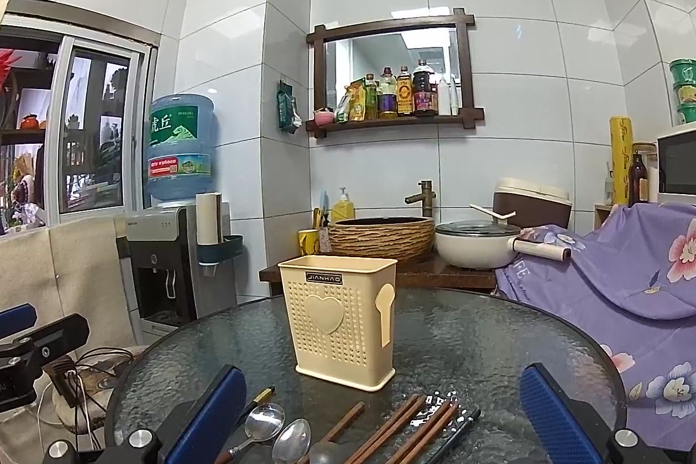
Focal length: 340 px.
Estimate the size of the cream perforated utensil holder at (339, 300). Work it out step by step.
True size ≈ 17.1 cm
Edges: (335, 382), (337, 256)
Apparent size = √((337 − 335)² + (382 − 256)²) = 126 px
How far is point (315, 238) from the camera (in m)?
1.418
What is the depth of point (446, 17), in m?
1.188
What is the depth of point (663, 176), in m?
0.803
